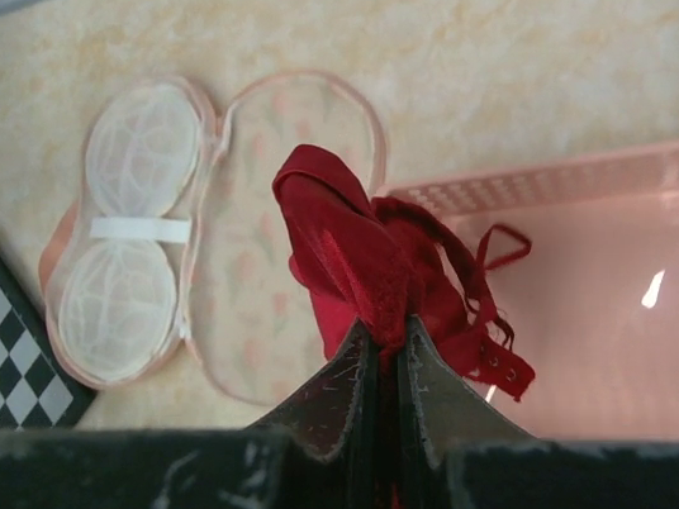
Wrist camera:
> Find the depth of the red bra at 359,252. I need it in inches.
5.5
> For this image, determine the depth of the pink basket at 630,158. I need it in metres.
0.318
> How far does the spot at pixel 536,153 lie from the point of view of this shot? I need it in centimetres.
42.1
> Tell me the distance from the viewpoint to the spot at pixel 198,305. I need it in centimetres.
54.9
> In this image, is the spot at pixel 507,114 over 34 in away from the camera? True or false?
false
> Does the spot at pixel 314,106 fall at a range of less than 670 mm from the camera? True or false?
true
